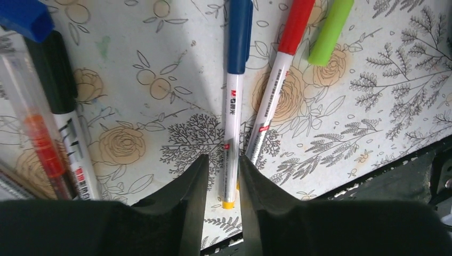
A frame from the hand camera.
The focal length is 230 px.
Determine whether the gripper is lined up with the blue cap at x=237, y=53 to a tolerance of 0.03 m. Write 1 for yes and 0 for no. -> 0
How deep is the green pen cap at x=336, y=18 relative to the fingertips, in the gripper's pointing direction (metres)? Round it. Just the number. -> 0.06
gripper axis vs the green pen cap at x=336, y=18: inside 0.04 m? Write 1 for yes and 0 for no. -> 0
